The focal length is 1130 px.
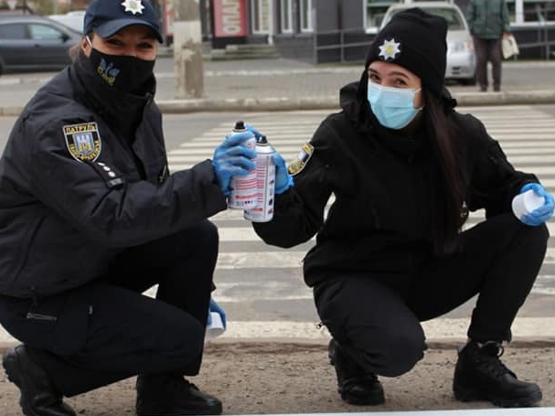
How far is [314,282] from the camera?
14.0 ft

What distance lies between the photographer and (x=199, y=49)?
18611mm

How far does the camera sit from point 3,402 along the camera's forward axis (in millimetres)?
4432

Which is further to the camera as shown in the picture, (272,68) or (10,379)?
(272,68)

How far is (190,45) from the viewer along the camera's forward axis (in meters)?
18.5

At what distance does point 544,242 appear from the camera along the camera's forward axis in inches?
166

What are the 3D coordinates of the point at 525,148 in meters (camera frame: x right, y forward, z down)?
(2.61, 11.88, -0.63)

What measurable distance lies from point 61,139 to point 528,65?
22.6 meters

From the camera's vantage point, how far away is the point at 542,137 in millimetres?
12825

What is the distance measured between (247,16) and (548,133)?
86.9 ft

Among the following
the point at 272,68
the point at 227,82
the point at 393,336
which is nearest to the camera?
the point at 393,336

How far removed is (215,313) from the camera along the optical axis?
173 inches

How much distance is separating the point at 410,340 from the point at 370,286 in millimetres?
267

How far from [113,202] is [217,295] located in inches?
104

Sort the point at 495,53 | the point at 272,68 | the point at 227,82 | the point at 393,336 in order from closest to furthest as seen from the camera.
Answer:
1. the point at 393,336
2. the point at 495,53
3. the point at 227,82
4. the point at 272,68

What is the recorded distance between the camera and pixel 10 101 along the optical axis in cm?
2004

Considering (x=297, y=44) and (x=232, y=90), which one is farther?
(x=297, y=44)

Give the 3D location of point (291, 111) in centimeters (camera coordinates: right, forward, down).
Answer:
(22, 1827, -156)

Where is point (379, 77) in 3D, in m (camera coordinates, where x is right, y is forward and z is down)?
(0.36, 4.01, -0.46)

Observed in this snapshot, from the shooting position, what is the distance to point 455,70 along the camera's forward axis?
2009 centimetres

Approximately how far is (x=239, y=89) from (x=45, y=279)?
57.6 feet

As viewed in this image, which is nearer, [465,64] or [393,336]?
[393,336]

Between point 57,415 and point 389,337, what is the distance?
4.02 ft
